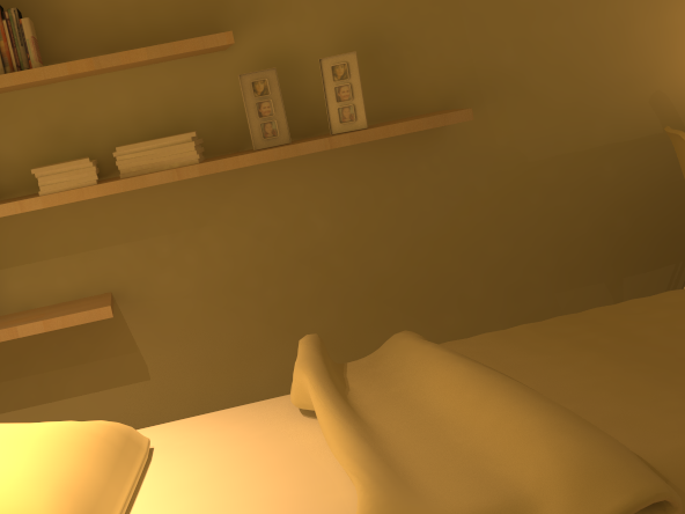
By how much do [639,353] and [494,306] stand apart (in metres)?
1.64

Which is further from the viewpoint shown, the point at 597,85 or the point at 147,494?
the point at 597,85

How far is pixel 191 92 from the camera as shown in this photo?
3635 mm

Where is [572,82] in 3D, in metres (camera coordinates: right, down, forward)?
(0.86, -0.65, 3.93)

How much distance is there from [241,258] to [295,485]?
1.81m

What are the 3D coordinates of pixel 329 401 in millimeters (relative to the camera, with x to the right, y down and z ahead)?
(-29, 308, 2191)

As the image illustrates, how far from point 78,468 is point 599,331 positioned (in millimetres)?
1309

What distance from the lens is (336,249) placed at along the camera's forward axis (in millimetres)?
3814

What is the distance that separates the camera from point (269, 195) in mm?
3738

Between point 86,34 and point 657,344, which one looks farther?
point 86,34

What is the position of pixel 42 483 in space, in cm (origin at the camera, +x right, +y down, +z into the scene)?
(-55, 42, 185)

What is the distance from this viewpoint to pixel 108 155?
11.8 ft

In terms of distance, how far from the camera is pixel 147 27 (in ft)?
11.7

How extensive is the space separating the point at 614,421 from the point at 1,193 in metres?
2.39

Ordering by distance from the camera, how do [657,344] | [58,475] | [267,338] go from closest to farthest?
[58,475]
[657,344]
[267,338]

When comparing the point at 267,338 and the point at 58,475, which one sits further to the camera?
the point at 267,338

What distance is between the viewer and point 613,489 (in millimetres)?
1603

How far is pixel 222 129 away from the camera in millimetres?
3674

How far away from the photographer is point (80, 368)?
3668 mm

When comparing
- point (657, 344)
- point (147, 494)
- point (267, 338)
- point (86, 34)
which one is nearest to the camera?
point (147, 494)

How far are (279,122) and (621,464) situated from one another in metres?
2.17

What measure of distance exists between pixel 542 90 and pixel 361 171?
2.45 ft

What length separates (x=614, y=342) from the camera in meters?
2.46
